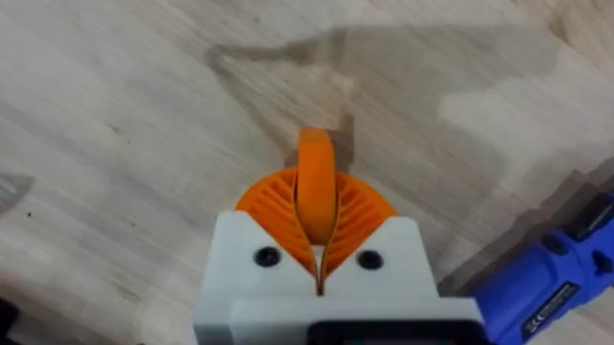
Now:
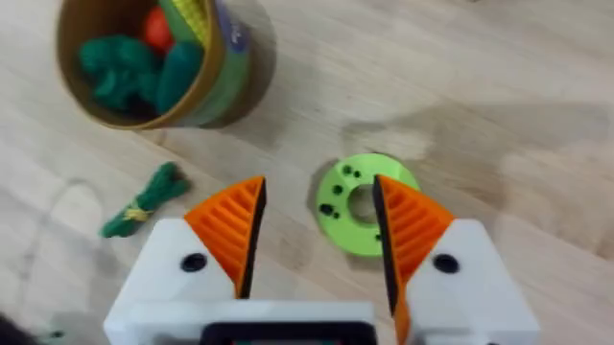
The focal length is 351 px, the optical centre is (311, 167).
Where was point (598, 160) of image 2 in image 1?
out of view
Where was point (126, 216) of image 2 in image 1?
out of view
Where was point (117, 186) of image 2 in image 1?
out of view
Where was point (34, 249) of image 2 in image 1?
out of view
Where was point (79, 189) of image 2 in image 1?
out of view
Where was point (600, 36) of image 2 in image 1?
out of view
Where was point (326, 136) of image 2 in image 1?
out of view
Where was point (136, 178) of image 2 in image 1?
out of view
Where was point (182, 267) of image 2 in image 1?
on the gripper
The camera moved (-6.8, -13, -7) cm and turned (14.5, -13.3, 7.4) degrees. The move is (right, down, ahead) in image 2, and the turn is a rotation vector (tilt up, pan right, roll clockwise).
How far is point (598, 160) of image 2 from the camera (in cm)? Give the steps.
Same point in image 1: out of view, so can't triangulate
Depth ~ 27.0 cm
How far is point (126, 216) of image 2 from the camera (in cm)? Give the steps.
Same point in image 1: out of view, so can't triangulate
Depth ~ 35.1 cm
